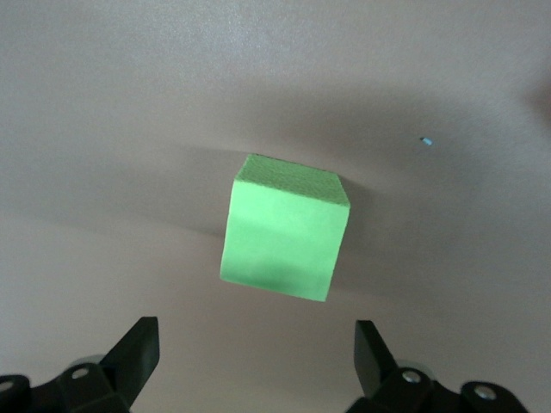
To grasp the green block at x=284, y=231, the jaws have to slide right.
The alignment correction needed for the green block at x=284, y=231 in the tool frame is 14 millimeters right and 51 millimeters up.
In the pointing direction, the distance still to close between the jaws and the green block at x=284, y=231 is 13 millimeters.
